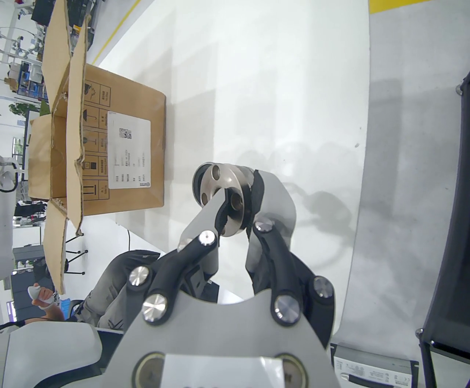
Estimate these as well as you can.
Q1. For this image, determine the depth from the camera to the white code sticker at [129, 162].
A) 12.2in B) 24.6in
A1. A

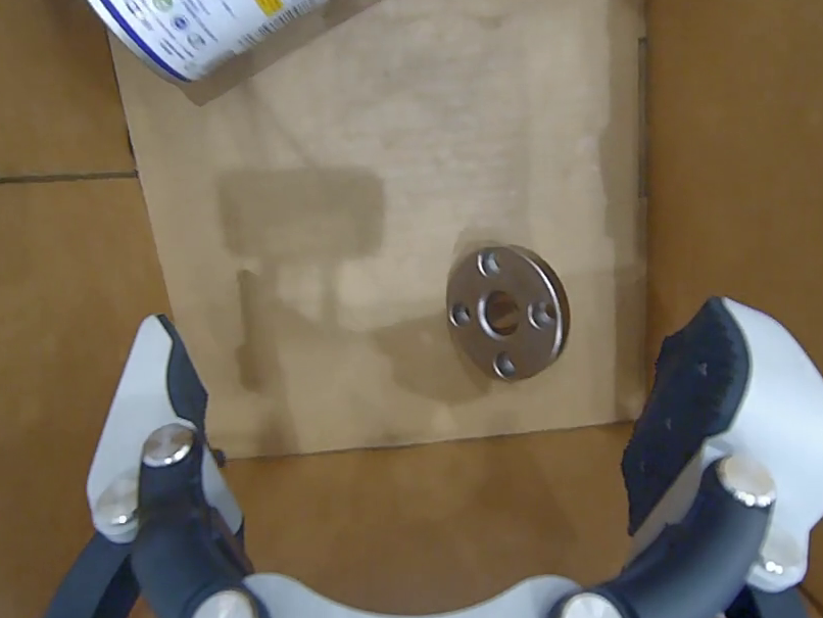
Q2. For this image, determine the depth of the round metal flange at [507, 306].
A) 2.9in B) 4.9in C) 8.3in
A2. C

